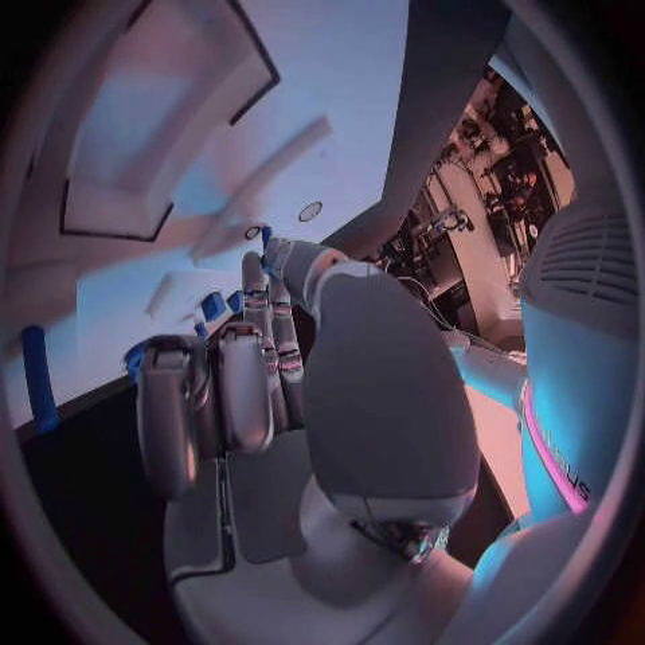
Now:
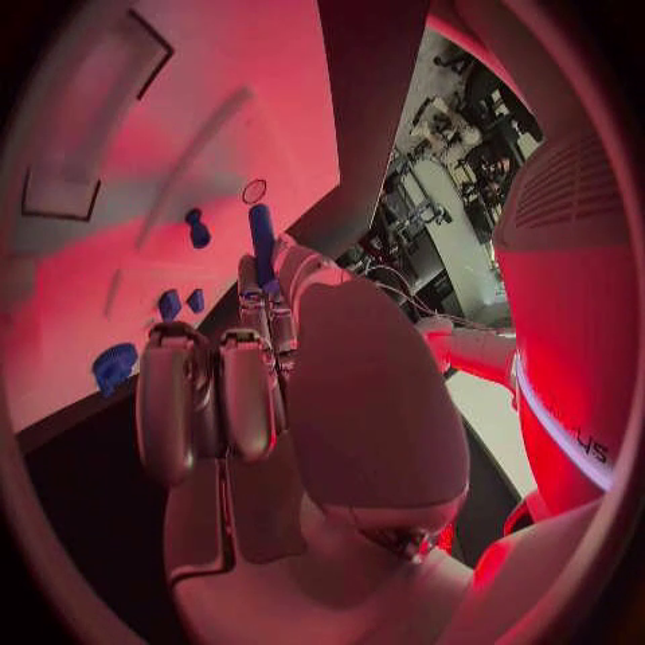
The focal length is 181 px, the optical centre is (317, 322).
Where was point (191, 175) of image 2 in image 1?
[257, 197]
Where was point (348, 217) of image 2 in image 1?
[379, 226]
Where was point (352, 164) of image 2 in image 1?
[394, 185]
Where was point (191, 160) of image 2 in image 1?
[260, 183]
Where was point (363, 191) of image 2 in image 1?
[398, 205]
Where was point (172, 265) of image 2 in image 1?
[220, 272]
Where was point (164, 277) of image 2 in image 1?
[212, 281]
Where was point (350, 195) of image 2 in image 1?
[385, 209]
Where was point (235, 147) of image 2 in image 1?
[303, 173]
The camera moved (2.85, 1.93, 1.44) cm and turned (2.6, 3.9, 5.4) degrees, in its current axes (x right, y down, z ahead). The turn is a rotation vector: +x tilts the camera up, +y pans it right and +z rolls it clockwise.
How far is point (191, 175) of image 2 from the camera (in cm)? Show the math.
Same point in image 1: (257, 197)
Lens distortion: too large to triangulate
Depth ≈ 7.8 cm
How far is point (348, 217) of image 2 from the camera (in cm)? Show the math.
Same point in image 1: (379, 226)
Lens distortion: too large to triangulate
Depth ≈ 35.7 cm
